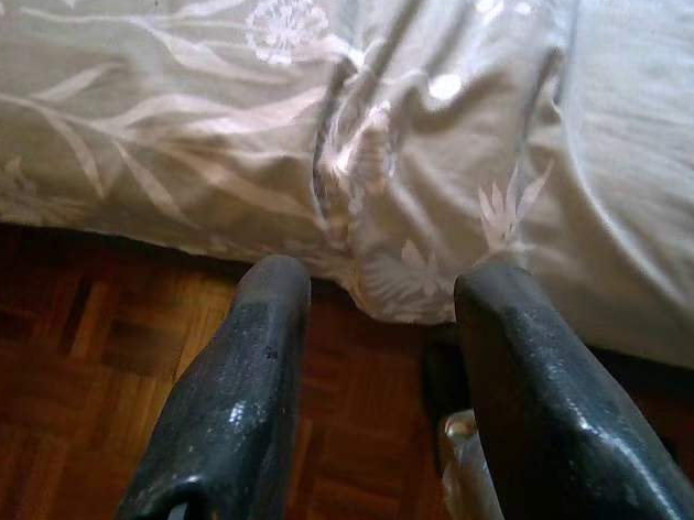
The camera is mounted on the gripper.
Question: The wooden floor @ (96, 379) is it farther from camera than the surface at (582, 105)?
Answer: yes

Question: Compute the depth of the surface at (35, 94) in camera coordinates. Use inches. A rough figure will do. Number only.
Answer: 13

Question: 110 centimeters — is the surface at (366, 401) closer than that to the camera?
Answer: yes

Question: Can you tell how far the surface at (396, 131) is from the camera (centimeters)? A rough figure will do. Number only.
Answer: 29

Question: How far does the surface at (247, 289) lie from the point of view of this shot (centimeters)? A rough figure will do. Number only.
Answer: 8

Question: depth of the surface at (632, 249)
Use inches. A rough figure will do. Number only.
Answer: 11

